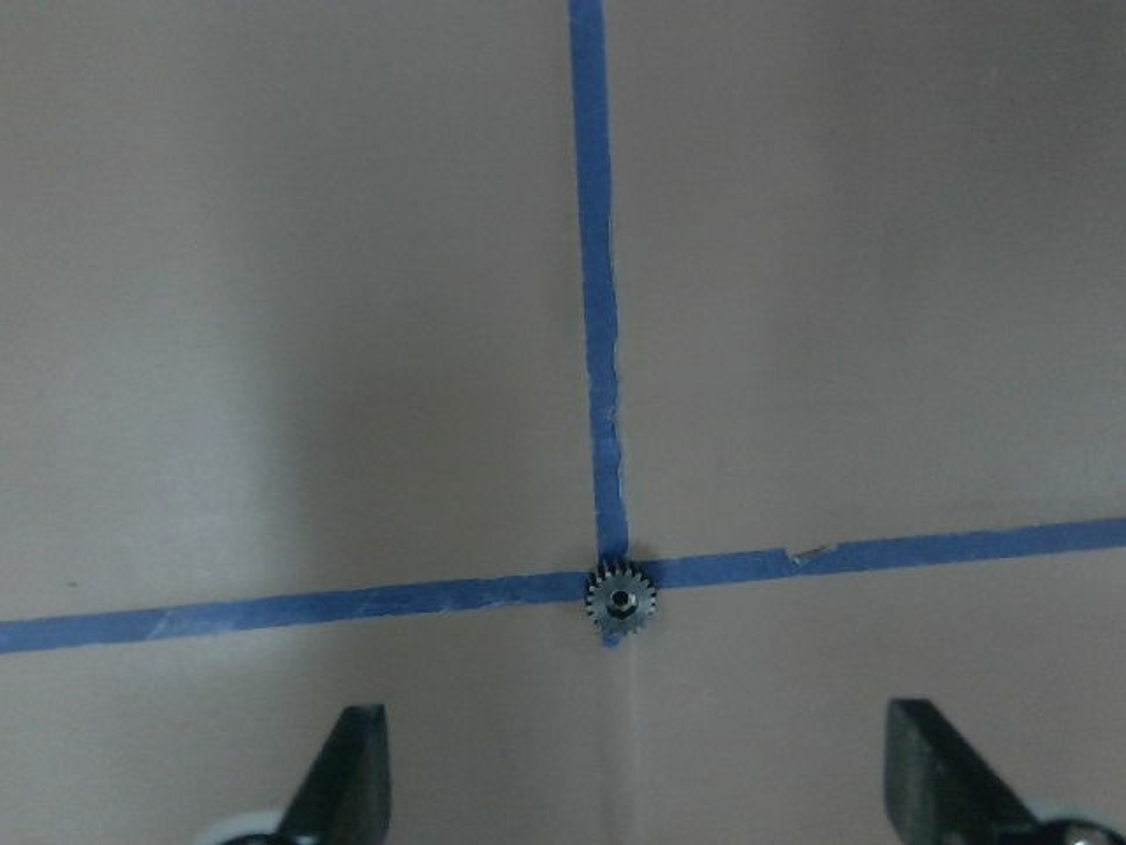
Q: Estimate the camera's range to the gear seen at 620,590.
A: 254 millimeters
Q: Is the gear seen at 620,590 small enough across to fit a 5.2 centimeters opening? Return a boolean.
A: true
